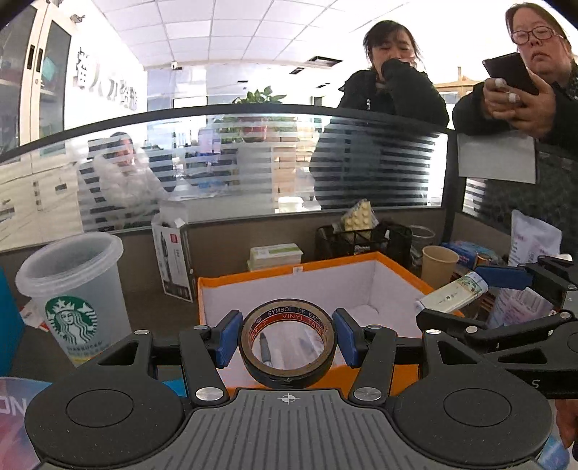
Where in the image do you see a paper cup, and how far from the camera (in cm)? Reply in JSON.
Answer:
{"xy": [439, 266], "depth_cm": 44.1}

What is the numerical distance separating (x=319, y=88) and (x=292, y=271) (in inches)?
201.74

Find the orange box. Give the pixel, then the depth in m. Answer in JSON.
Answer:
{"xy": [390, 266], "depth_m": 0.405}

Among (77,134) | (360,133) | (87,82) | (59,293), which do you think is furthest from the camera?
(87,82)

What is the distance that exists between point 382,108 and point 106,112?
2877 mm

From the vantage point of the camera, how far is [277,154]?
1.621 feet

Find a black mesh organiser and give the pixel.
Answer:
[361, 240]

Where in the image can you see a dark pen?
(264,350)

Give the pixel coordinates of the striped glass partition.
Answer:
(217, 170)

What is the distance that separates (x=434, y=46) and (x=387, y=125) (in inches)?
153.19

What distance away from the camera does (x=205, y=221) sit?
501 millimetres

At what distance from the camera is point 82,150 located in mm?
372

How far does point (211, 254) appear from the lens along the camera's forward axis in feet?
1.707

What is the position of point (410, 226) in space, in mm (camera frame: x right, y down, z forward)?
(304, -60, 636)

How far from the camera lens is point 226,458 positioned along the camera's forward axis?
0.039 m

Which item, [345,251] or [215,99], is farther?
[215,99]

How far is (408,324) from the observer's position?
37.1 cm

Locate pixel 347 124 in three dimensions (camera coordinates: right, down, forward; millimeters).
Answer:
(117, -259, 507)

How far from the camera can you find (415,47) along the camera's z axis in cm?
62.6

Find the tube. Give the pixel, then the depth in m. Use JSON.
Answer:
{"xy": [452, 295], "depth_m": 0.179}

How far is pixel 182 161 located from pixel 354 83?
26.47 inches

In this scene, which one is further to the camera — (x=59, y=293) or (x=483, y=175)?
(x=483, y=175)

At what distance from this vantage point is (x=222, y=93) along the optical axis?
13.404 feet
